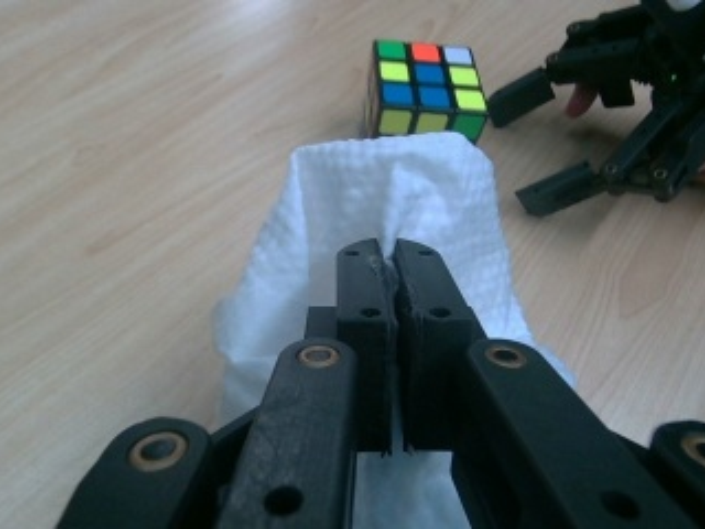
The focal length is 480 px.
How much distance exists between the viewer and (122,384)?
0.662 ft

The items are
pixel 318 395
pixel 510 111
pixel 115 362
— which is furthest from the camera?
pixel 510 111

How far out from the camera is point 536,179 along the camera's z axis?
29.8cm

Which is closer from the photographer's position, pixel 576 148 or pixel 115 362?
pixel 115 362

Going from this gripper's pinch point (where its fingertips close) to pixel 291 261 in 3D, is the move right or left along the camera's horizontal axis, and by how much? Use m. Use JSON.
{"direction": "left", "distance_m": 0.023}

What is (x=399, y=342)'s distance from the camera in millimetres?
88

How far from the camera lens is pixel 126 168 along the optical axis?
0.869 feet

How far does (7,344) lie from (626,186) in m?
0.304

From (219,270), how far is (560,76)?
23.2cm

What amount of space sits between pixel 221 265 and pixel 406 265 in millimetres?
161

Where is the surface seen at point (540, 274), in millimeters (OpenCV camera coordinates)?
(101, 5, 260)

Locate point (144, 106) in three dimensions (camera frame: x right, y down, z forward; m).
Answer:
(-0.129, -0.098, 0.293)

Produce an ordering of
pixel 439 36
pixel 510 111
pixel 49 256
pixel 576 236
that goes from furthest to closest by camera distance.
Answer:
pixel 439 36 > pixel 510 111 > pixel 576 236 > pixel 49 256

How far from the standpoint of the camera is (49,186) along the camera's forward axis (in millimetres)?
253

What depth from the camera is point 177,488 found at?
0.166ft

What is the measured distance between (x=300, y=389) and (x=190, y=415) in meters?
0.154

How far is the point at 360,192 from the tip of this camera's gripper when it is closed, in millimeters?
29

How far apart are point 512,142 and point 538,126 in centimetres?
2.8

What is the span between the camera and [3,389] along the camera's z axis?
19.5cm

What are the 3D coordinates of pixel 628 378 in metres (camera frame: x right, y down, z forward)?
(0.133, 0.055, 0.233)

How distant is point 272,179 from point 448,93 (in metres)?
0.106

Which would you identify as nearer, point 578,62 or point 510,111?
point 578,62

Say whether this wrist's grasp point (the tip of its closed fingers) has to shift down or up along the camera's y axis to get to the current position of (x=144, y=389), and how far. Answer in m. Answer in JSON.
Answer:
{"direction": "down", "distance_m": 0.046}

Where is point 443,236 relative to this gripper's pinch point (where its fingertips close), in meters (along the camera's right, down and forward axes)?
(0.017, -0.015, 0.012)

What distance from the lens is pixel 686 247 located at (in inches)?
11.15

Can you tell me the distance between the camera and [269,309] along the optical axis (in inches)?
5.24

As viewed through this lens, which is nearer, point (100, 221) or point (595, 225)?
point (100, 221)
